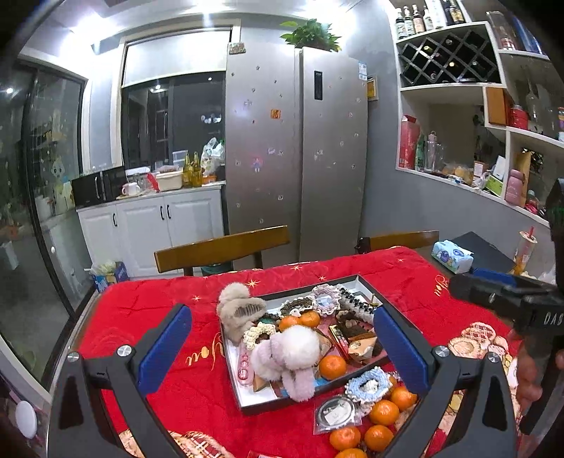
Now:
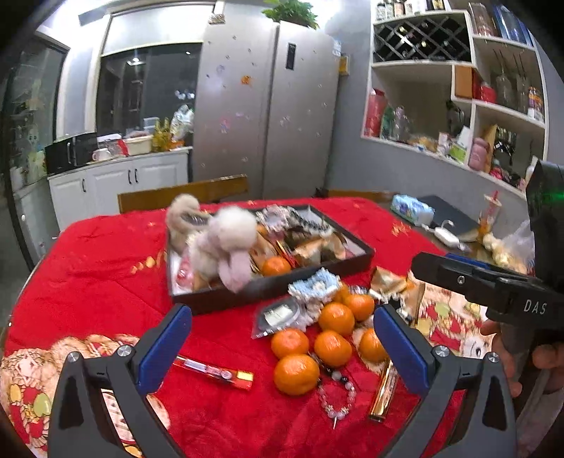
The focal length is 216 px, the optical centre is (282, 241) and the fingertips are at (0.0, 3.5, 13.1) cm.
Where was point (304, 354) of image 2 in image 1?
[356, 447]
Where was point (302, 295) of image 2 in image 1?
[358, 399]
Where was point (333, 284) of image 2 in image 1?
[385, 386]
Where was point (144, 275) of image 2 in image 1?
[201, 368]
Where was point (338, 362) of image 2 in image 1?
[382, 447]
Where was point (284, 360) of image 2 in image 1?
[341, 453]
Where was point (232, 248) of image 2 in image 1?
[296, 368]
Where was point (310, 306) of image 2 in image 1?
[363, 405]
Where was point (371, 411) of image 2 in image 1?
out of view
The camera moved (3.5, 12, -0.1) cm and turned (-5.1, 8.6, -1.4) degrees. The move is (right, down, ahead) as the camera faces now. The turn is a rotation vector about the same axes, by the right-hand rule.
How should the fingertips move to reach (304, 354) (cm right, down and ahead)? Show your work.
Match in image 1: (356, 447)
Lens distortion: too large to triangulate
Depth ~ 19.1 cm
Right of the camera ~ 2.1 cm
Down from the camera ~ 11.1 cm
From the fingertips = (right, down, depth) - fingertips = (2.1, 11.1, 19.1) - (0.0, 3.5, 13.1) = (2.1, 7.6, 6.0) cm
Between the fingers? no
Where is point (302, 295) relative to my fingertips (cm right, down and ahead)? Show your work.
Match in image 1: (358, 399)
Lens distortion: too large to triangulate
Depth ~ 23.0 cm
Right of the camera ~ 2.2 cm
Down from the camera ~ 5.9 cm
From the fingertips = (right, down, depth) - fingertips = (2.2, 5.9, 23.0) - (0.0, 3.5, 13.1) = (2.2, 2.4, 9.9) cm
Between the fingers? no
